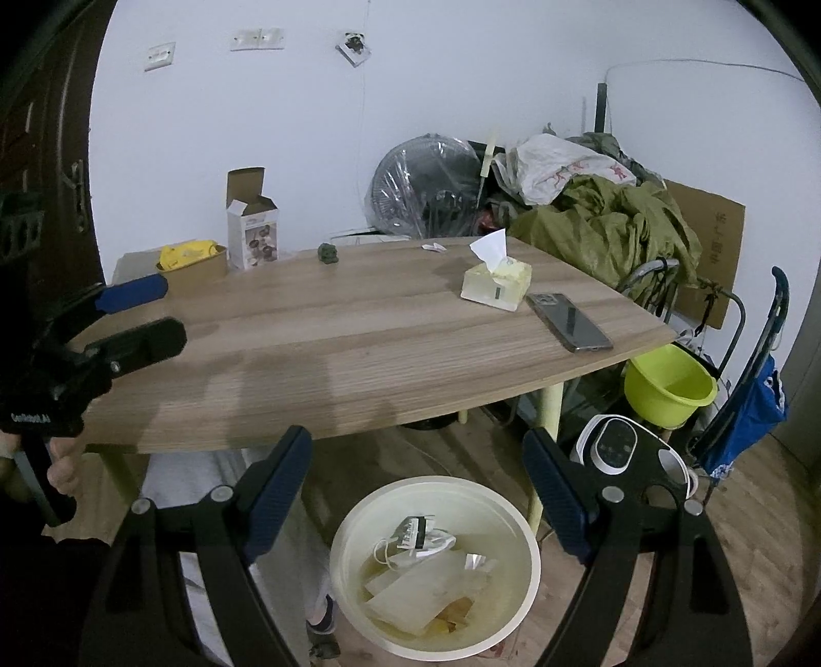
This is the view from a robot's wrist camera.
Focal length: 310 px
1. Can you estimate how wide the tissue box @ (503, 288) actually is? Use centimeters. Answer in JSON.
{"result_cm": 9.8}
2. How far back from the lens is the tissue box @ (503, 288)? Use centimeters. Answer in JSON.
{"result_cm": 45.0}
